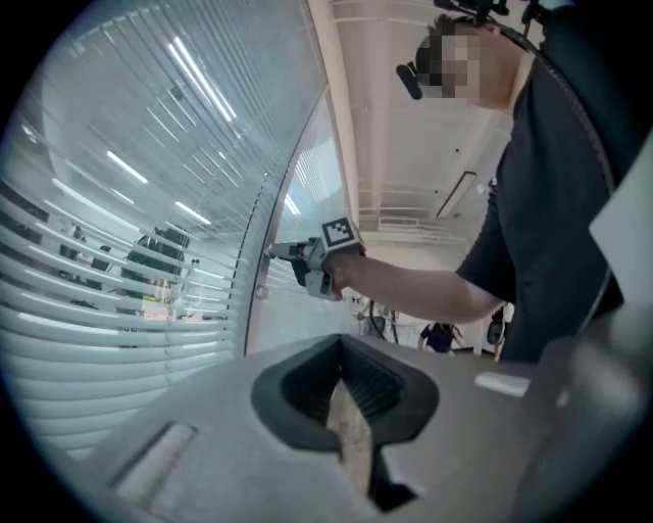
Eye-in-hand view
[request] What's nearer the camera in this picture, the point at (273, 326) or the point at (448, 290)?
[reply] The nearer one is the point at (448, 290).
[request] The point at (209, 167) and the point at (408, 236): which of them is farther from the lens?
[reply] I think the point at (408, 236).
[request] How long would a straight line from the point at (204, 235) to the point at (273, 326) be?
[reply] That's roughly 0.306m.
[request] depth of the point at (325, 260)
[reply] 0.274m from the camera.
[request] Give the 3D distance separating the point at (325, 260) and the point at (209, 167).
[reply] Estimated: 0.269m.
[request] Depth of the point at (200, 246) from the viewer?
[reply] It's roughly 0.209m from the lens.
